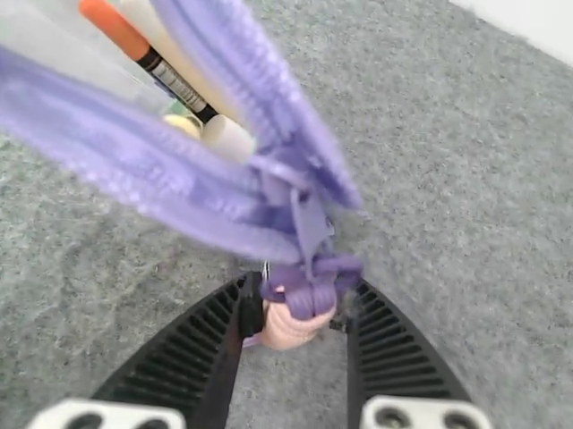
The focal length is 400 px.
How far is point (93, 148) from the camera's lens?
0.101 metres

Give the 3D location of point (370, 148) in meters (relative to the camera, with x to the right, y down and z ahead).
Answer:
(0.054, -0.047, 0.287)

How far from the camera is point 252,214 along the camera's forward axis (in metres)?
0.108

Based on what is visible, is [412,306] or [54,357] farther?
[412,306]

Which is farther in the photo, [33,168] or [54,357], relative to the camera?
[33,168]

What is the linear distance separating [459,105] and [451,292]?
158 millimetres

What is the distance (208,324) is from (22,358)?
14.7cm

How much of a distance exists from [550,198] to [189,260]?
10.09 inches

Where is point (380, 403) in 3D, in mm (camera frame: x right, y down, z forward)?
(16, 35, 75)

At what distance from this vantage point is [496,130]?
0.316 metres

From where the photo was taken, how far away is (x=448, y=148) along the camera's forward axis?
299 millimetres

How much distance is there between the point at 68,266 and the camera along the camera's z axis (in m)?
0.216

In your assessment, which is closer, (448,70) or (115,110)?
(115,110)

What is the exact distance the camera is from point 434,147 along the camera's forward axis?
297 millimetres

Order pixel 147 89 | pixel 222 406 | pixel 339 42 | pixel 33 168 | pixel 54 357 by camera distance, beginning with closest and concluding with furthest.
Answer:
pixel 222 406 < pixel 54 357 < pixel 33 168 < pixel 147 89 < pixel 339 42

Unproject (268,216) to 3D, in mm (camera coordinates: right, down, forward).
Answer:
(-7, 0, 107)

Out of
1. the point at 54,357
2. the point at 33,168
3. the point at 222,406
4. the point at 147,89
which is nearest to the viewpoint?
the point at 222,406

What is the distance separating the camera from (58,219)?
0.744 feet

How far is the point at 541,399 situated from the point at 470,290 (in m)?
0.069

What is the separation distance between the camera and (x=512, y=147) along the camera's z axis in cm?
31.1

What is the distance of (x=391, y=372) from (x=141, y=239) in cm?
17.9

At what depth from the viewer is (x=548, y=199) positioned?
0.963 feet

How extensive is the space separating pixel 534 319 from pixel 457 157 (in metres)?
0.120
